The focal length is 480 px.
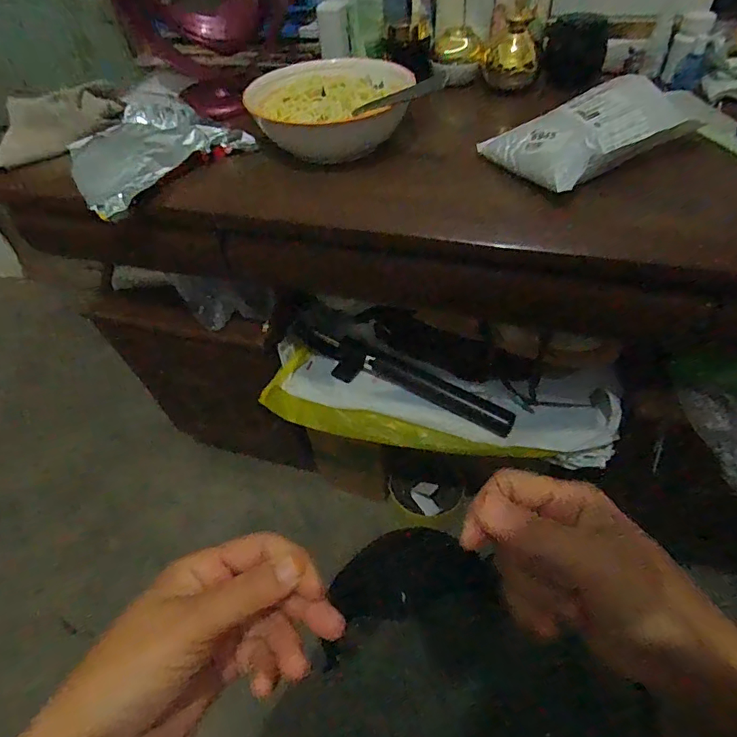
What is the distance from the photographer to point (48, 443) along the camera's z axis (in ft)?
4.264

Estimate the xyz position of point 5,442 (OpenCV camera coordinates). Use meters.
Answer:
(-0.968, 0.199, 1.279)

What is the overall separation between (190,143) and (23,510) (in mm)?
1168

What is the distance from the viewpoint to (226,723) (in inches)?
13.29

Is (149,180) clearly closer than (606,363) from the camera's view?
Yes

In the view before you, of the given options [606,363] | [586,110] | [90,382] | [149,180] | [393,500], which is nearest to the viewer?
[586,110]

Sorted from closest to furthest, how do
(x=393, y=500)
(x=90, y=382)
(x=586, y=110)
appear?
(x=586, y=110) → (x=393, y=500) → (x=90, y=382)

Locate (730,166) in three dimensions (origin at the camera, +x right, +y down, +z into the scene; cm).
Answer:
(36.1, -20.2, 47.8)

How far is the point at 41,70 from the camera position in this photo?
104.0 cm

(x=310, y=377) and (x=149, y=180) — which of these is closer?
(x=149, y=180)

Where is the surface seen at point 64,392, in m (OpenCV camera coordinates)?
(-0.837, 0.066, 1.318)

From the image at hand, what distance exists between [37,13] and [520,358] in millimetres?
1161

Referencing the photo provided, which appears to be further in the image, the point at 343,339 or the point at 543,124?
the point at 343,339

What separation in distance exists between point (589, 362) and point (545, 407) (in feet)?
0.274

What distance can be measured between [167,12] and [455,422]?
72.4 cm

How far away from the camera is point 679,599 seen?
8.99 inches

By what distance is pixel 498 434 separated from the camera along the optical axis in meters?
0.657

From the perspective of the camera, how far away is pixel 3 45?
40.27 inches

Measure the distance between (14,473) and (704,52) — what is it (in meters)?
1.641

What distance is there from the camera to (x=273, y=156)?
0.547 m

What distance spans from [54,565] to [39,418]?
388mm

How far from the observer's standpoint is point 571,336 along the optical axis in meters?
0.599

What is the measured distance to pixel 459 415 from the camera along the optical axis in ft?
2.222
